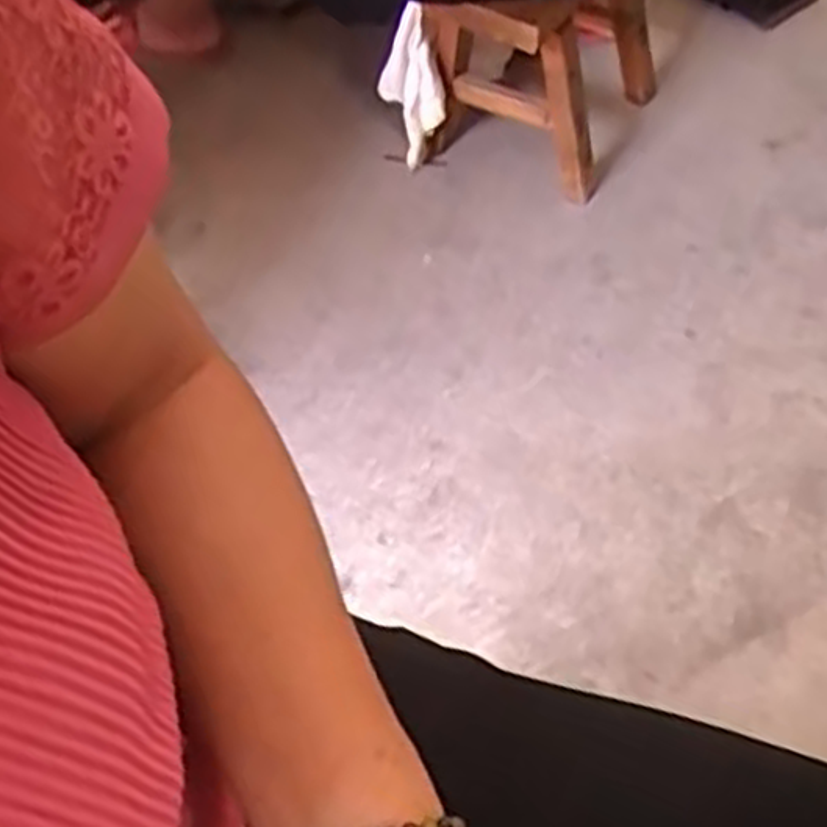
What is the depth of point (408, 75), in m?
1.44
